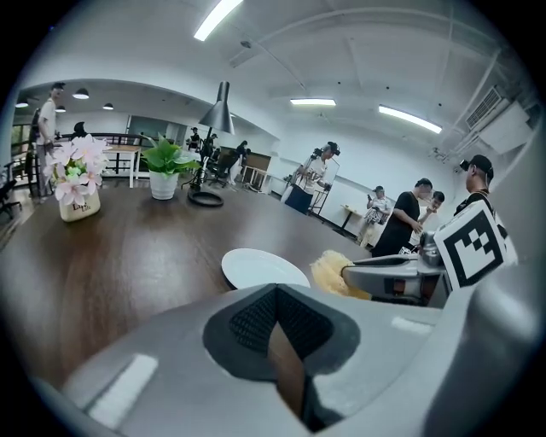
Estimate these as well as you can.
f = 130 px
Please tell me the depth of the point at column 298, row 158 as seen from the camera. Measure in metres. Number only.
3.94
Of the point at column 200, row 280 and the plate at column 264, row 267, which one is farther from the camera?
plate at column 264, row 267
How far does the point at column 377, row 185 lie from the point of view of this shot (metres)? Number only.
2.64
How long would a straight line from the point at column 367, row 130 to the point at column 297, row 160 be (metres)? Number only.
2.25
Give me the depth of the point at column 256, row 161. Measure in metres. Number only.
4.78
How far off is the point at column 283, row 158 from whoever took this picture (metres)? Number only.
4.27
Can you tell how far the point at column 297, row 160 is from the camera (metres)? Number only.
3.97
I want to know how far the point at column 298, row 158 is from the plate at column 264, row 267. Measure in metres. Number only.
4.34
